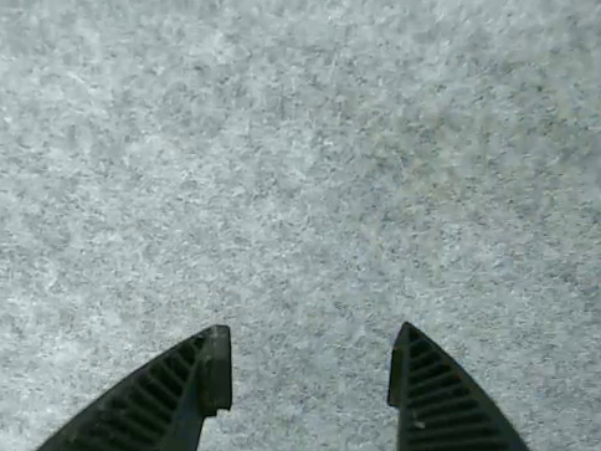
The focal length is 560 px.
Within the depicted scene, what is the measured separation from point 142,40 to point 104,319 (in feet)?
0.309

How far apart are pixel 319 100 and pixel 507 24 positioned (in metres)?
0.050

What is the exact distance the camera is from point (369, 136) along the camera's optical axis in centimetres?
16.2

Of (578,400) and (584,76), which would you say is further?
(578,400)

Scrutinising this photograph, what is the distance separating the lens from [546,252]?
185mm

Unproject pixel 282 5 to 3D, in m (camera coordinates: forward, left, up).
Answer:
(0.143, 0.005, 0.055)

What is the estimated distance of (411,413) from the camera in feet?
0.321

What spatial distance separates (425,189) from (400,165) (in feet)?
0.037

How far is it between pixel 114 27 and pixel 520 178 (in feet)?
0.396

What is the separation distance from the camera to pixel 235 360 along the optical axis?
20.0cm

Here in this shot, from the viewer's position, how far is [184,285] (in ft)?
0.599

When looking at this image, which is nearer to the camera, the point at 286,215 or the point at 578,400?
the point at 286,215

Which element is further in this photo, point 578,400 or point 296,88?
point 578,400

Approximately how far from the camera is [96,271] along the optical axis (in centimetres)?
17.8

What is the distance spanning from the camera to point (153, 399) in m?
0.100

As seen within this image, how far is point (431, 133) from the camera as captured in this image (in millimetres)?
162

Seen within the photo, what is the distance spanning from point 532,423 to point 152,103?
7.22 inches

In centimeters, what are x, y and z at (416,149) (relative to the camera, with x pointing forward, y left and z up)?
(16.4, -3.3, 2.1)

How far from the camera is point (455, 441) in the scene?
0.298 feet

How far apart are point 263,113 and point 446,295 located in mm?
86

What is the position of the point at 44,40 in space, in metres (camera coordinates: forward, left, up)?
(0.143, 0.066, 0.048)
